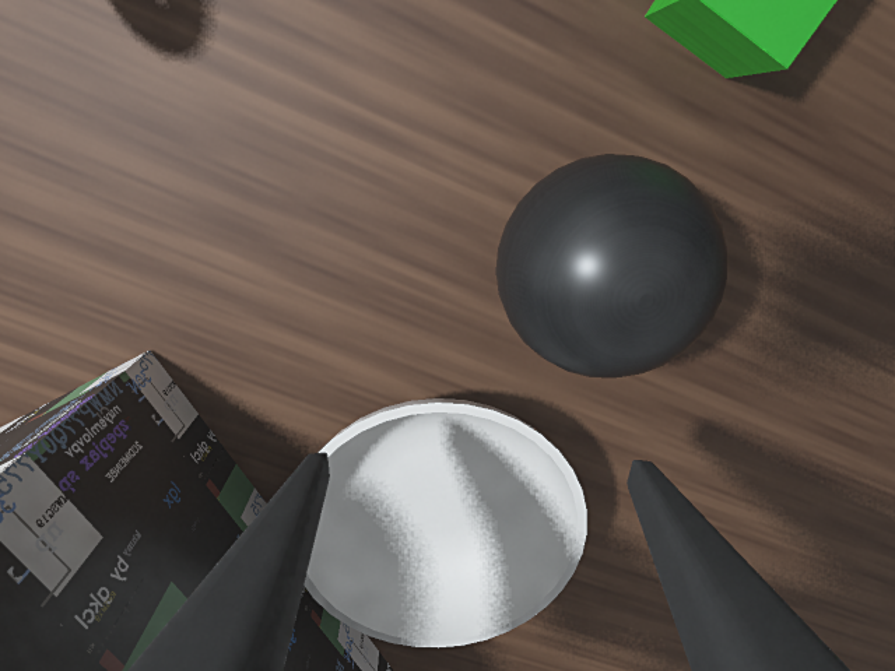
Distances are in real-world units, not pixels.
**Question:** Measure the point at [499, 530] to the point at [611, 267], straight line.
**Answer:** 0.120 m

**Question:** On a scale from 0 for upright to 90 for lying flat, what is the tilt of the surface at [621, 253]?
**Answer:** 67 deg

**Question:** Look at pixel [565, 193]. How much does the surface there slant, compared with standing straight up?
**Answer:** 26 deg

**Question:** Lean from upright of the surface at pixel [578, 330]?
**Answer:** 55 deg

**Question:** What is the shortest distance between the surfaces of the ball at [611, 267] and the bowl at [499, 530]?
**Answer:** 0.021 m

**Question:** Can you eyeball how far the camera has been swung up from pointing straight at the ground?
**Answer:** 21 deg

